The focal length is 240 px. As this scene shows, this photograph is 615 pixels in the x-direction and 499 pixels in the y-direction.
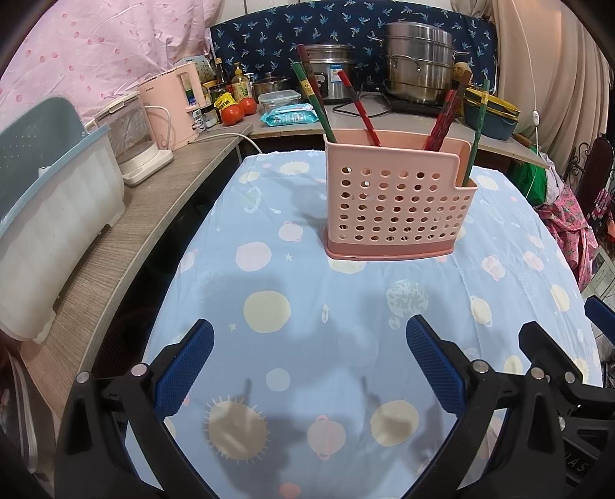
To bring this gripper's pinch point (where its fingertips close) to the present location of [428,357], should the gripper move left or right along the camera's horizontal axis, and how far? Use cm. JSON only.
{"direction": "right", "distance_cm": 4.9}

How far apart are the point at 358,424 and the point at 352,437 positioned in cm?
1.4

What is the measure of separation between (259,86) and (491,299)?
114.6cm

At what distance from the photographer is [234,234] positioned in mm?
343

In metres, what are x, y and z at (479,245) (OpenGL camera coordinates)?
(0.262, 0.006, -0.293)

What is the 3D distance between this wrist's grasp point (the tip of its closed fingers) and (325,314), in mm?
126

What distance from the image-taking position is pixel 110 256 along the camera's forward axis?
10.95 inches

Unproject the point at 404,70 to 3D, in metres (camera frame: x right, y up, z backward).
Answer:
(0.335, 0.625, -0.599)

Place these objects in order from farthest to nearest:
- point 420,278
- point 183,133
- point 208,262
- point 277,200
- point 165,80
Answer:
point 183,133 > point 165,80 > point 277,200 > point 208,262 > point 420,278

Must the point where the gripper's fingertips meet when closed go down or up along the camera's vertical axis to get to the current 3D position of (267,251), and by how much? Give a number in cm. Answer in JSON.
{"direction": "up", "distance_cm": 3.2}

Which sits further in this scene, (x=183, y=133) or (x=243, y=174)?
(x=183, y=133)

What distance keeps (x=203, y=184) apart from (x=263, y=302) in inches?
14.73

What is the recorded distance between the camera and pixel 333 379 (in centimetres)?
20.1

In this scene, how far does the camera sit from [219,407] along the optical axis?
0.599ft

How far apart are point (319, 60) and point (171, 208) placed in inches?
30.35

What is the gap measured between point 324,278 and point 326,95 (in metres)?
0.79

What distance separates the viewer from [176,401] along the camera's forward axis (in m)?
0.06

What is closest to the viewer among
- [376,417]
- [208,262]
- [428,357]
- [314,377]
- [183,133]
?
[428,357]

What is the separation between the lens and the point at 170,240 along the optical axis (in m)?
0.54

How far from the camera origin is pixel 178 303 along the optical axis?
26.9 centimetres

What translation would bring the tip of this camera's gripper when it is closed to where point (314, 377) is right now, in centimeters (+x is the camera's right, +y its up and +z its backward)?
(0.7, -8.9, -7.3)

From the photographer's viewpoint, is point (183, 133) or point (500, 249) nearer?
point (500, 249)

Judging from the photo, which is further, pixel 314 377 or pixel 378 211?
pixel 378 211

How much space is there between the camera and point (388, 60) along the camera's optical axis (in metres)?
0.63

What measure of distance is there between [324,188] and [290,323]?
0.25 metres

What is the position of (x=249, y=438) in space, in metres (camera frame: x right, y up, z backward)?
(-0.054, -0.176, -0.162)

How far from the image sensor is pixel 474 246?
0.29 metres
